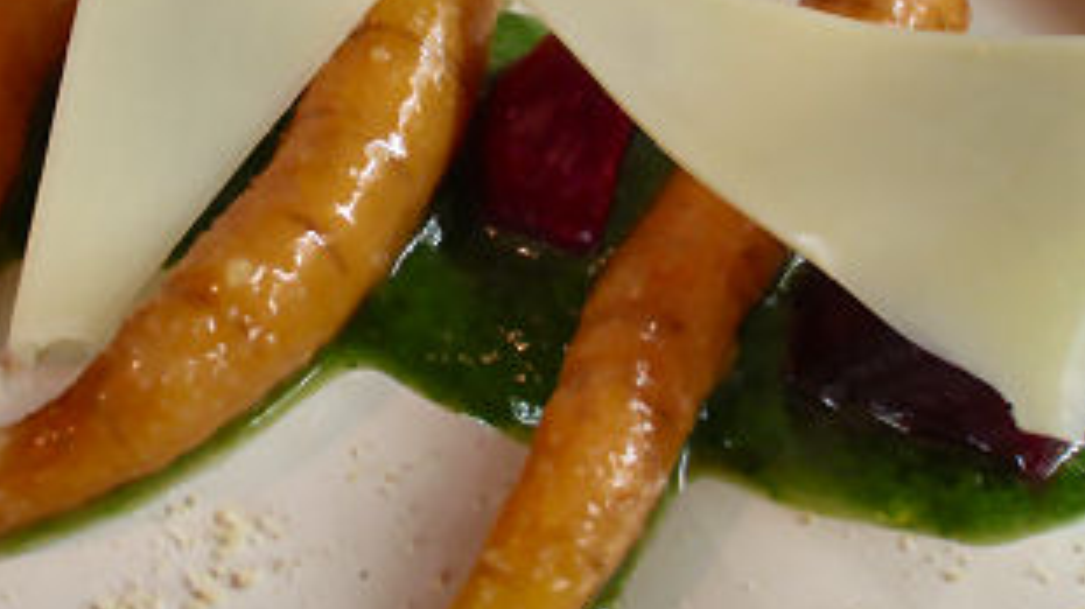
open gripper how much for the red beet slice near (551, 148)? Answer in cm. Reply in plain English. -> Roughly 2.0 centimetres.
